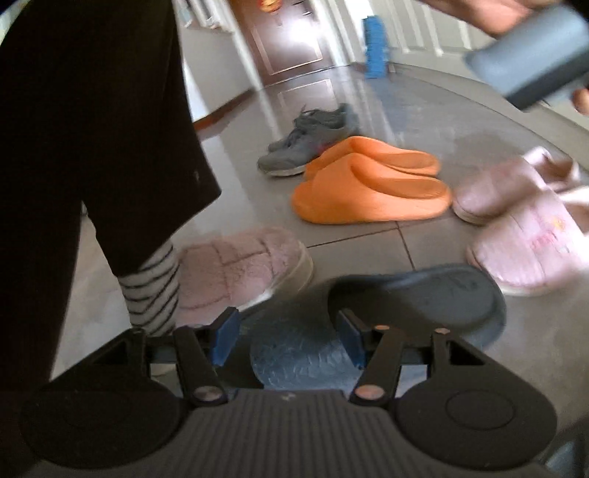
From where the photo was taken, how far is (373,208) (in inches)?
13.32

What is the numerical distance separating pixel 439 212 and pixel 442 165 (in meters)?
0.136

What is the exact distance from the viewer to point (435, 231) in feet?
0.996

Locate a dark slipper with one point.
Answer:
[423, 294]

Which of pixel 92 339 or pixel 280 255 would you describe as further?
pixel 92 339

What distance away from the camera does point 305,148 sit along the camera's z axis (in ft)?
1.686

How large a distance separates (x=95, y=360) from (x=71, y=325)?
576 mm

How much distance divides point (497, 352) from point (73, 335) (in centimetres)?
66.3

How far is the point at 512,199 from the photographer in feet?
0.884

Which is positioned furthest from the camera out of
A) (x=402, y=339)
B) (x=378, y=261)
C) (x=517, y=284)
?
(x=378, y=261)

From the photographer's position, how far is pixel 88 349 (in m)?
0.354

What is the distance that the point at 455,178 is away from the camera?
14.20 inches

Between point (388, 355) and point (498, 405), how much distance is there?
3.6 cm

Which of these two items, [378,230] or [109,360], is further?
[378,230]

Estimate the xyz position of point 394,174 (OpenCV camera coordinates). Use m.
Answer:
(0.144, -0.114, 0.382)

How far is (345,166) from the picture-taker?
1.196 feet

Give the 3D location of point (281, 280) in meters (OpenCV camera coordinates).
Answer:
(-0.015, 0.028, 0.261)

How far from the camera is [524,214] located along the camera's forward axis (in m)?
0.203
